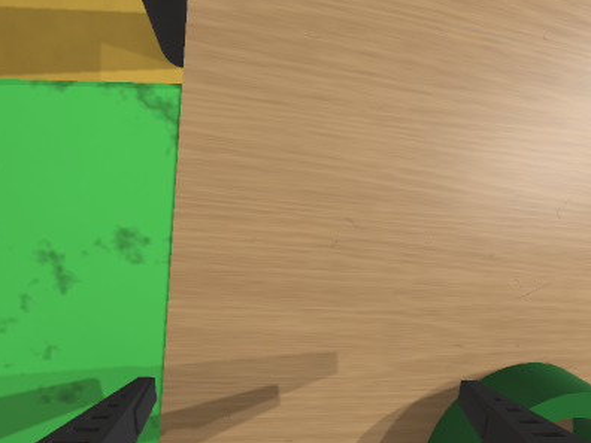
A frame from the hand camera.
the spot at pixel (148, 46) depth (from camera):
672 mm.
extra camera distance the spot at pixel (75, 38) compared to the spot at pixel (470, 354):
472 mm.
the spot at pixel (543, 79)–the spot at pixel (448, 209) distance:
62 mm.
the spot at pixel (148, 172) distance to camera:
125 mm.
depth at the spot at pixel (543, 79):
154 mm.
